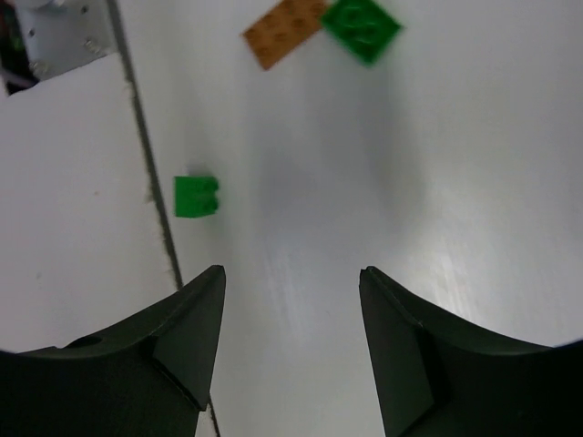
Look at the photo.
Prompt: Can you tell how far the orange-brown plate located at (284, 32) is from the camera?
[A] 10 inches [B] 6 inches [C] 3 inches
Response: [A]

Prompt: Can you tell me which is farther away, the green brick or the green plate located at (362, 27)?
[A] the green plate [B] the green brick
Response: [B]

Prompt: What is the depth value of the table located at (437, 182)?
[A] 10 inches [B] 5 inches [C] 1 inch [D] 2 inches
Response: [A]

